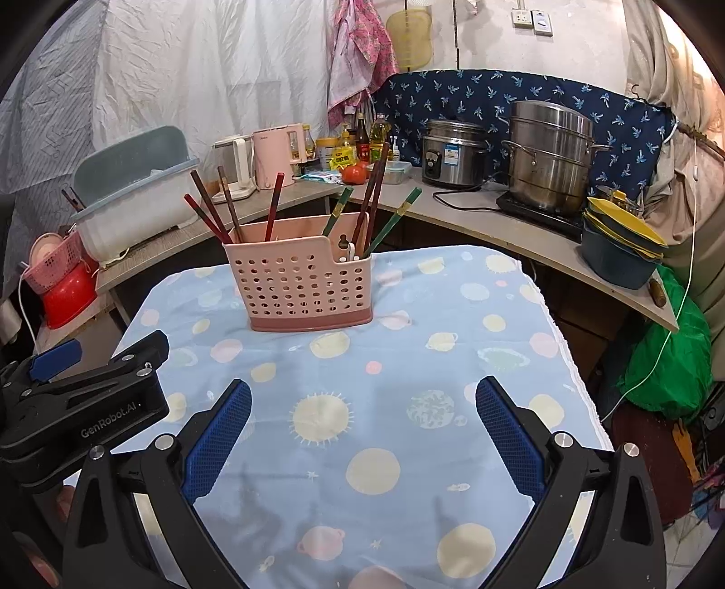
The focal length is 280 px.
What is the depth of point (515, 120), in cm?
59.5
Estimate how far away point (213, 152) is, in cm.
82.9
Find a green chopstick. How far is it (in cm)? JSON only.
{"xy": [413, 195], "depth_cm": 28.0}
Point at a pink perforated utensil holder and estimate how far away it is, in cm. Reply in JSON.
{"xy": [293, 283], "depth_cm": 35.2}
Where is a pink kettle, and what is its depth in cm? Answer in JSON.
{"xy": [273, 144], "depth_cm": 83.0}
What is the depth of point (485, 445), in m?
0.24
